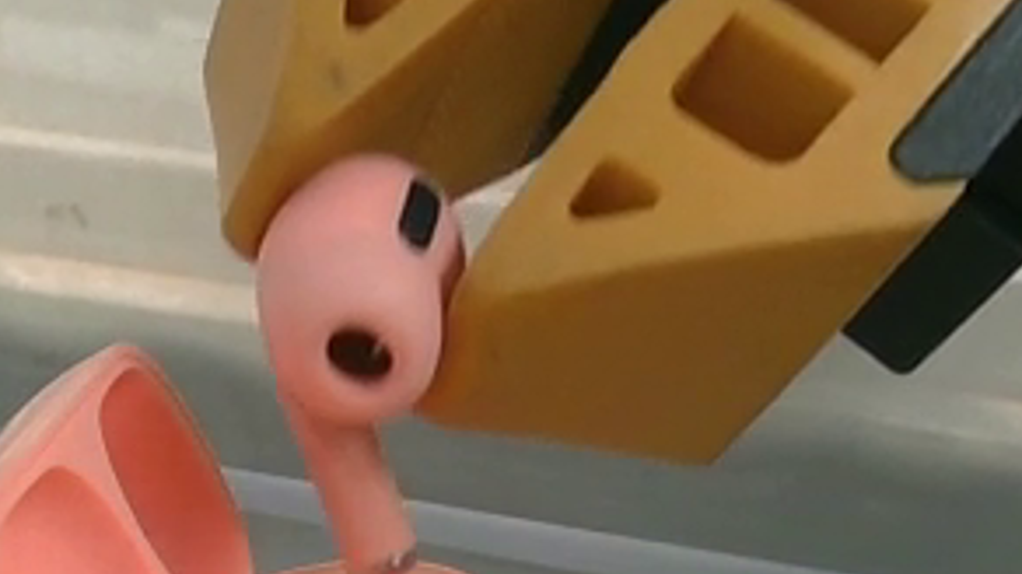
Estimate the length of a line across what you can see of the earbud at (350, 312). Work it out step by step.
Real size ≈ 2.4 cm
Edges: (318, 484), (380, 154)
Apparent size = √((380 − 318)² + (484 − 154)²) = 336 px
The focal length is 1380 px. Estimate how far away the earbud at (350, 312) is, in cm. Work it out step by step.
Distance = focal length × real size ÷ apparent size = 1380 × 2.4 ÷ 336 = 9.9 cm
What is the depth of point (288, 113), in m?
0.096
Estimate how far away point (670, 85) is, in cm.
9.9
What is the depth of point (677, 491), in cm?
82.5
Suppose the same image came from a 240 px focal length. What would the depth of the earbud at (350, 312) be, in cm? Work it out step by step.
Distance = focal length × real size ÷ apparent size = 240 × 2.4 ÷ 336 = 1.7 cm
